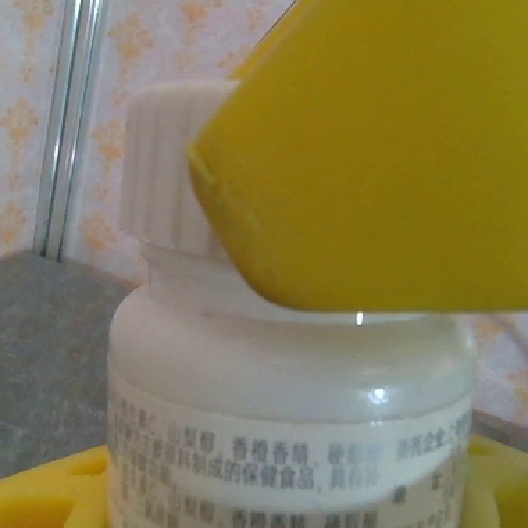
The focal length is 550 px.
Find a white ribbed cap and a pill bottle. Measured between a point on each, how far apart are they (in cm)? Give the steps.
White ribbed cap: at (163, 163), depth ≈ 5.7 cm
Pill bottle: at (295, 391), depth ≈ 5.2 cm
Gap in the image plane ≈ 2.6 cm
Depth gap = 5.7 - 5.2 = 0.5 cm
Distance = sqrt(gap in the image plane^2 + depth gap^2) = sqrt(2.6^2 + 0.5^2) = 2.6 cm
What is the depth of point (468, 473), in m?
0.073
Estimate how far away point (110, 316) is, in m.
0.588
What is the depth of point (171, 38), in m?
0.629
